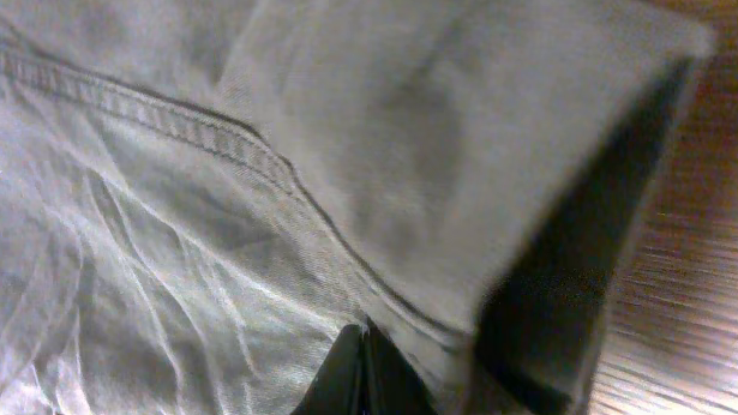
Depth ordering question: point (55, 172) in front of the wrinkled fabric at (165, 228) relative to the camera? No.
